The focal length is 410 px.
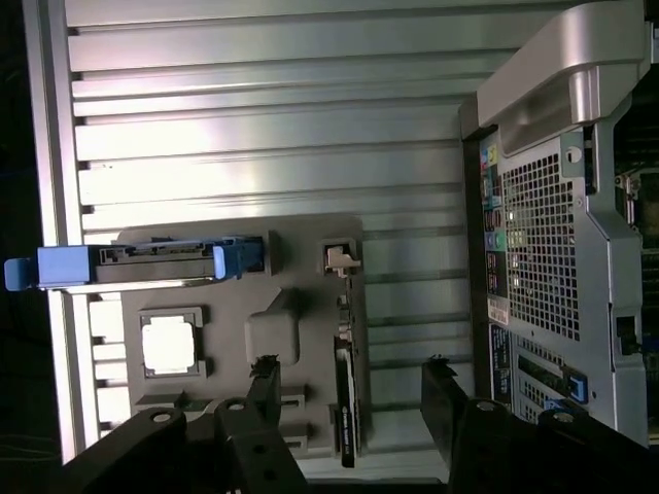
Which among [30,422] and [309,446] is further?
[30,422]

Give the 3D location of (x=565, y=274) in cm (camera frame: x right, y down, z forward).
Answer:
(14.2, 1.3, 24.0)

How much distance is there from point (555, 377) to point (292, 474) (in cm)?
26.1

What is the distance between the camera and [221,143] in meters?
0.37

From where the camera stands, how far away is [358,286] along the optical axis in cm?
36.7

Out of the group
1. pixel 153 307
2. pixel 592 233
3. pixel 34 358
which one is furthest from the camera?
pixel 34 358

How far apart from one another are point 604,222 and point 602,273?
2.7 centimetres

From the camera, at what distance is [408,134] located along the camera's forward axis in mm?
367

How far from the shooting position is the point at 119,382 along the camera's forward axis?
37.4 centimetres

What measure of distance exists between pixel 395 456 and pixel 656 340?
25.6 centimetres

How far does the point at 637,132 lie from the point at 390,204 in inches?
8.75

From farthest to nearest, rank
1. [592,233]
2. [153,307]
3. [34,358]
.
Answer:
[34,358]
[153,307]
[592,233]

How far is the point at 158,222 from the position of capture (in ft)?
1.21

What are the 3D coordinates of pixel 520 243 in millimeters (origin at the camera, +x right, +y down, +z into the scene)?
(140, -6, 294)

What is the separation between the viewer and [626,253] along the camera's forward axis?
0.20m

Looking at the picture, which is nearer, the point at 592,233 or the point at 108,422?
the point at 592,233

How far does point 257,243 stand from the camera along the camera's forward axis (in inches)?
12.35

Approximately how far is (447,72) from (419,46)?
34 mm

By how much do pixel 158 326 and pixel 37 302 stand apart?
3.738ft

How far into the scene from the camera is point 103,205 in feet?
1.22

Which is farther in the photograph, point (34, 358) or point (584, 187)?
point (34, 358)

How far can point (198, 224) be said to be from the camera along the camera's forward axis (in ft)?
1.20

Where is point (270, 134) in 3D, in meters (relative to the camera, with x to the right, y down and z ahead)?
(-0.053, -0.107, 0.366)
